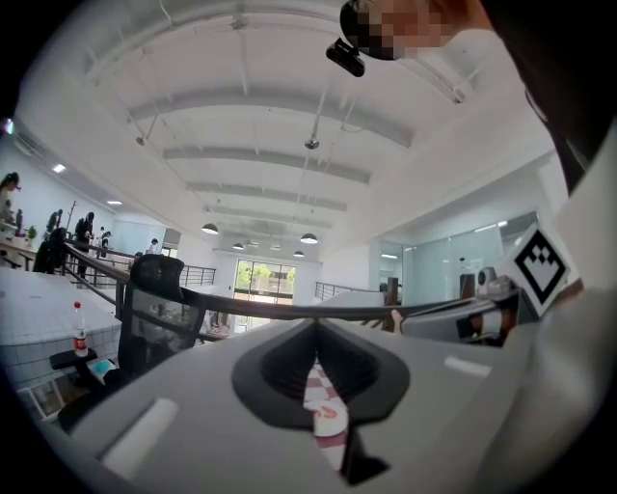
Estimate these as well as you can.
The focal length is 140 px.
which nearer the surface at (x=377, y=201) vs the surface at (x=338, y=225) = the surface at (x=377, y=201)
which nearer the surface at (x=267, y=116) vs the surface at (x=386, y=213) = the surface at (x=267, y=116)
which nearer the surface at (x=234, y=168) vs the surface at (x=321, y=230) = the surface at (x=234, y=168)
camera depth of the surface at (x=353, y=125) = 1.8m
